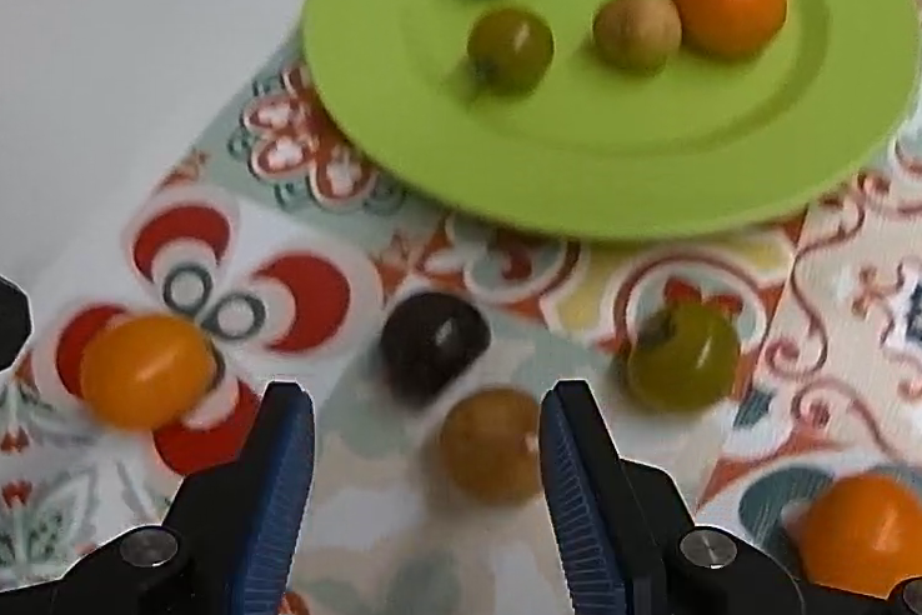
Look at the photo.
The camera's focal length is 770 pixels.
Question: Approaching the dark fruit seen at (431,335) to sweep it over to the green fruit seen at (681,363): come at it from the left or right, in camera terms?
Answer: left

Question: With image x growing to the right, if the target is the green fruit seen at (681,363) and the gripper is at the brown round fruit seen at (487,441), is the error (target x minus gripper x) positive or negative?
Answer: positive

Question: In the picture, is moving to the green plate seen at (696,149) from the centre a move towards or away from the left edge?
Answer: away from

